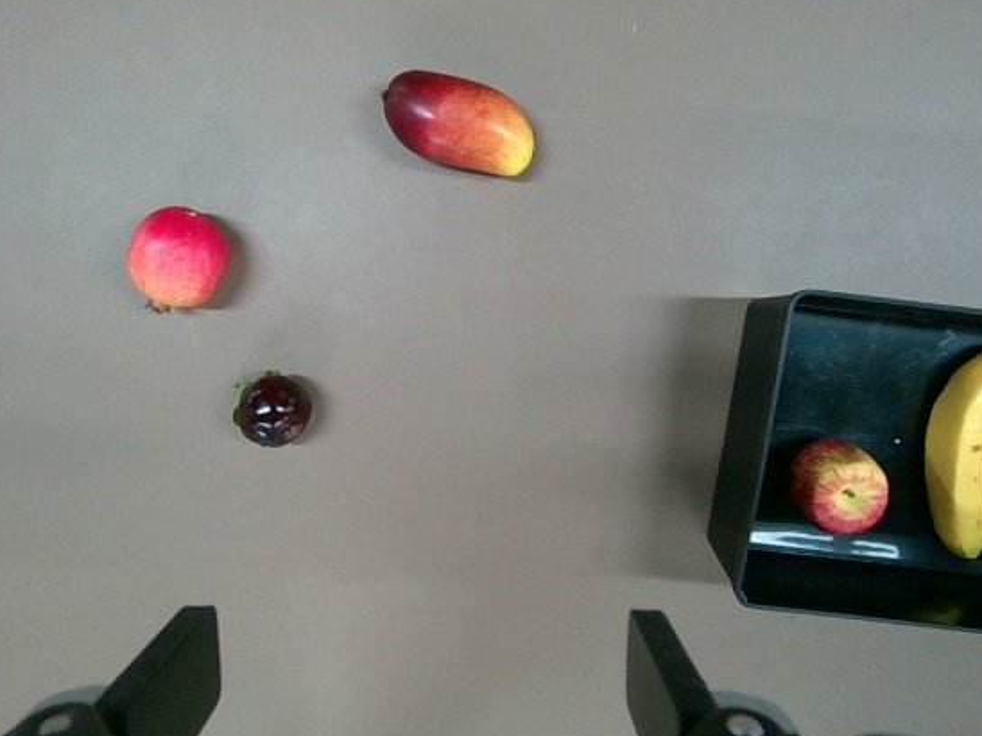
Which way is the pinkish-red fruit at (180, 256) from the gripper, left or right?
Left
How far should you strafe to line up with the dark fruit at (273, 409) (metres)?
0.147 metres left
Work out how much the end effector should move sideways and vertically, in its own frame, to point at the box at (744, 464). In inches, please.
9.0 inches right and 1.4 inches down
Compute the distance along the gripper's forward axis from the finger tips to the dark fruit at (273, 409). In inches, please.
15.7 inches
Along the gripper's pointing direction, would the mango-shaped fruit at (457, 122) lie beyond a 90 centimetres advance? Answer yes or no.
No
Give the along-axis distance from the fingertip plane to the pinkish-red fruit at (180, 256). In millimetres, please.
372 millimetres
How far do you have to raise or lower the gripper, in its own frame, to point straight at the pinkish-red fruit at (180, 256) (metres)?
0.126 metres up
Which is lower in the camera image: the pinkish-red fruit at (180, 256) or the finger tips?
The finger tips
